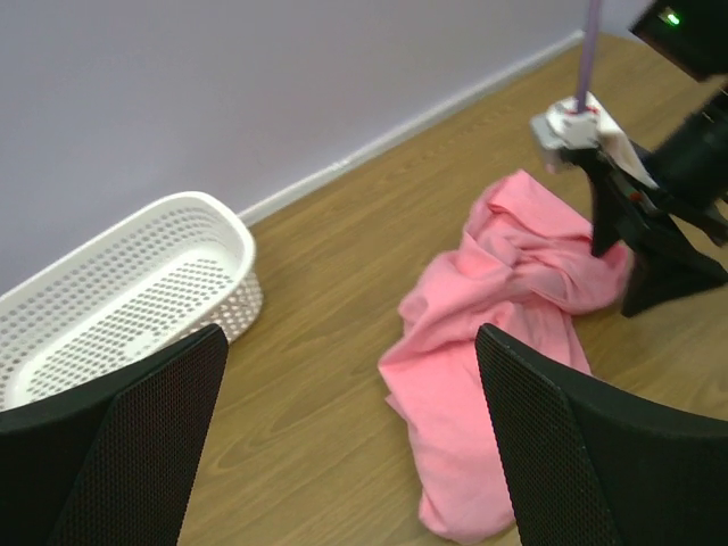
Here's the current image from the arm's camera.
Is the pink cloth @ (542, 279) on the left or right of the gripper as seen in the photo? Right.
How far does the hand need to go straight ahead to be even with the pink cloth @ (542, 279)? 7 in.
